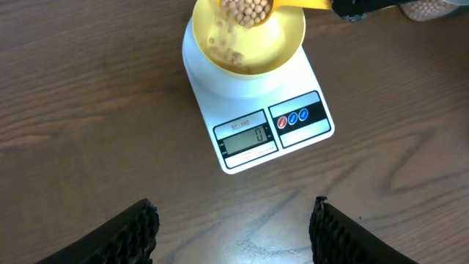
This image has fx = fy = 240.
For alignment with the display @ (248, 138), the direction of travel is right.
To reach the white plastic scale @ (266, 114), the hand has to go right.
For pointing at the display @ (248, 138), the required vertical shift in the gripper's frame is down.
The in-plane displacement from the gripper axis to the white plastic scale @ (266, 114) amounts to 1.5 inches right and 1.5 inches down.
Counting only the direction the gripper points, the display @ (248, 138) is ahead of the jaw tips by 7.4 inches.
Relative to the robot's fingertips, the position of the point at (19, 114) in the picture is higher.
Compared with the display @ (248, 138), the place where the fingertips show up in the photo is lower.
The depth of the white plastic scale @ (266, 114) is 11.6 inches.
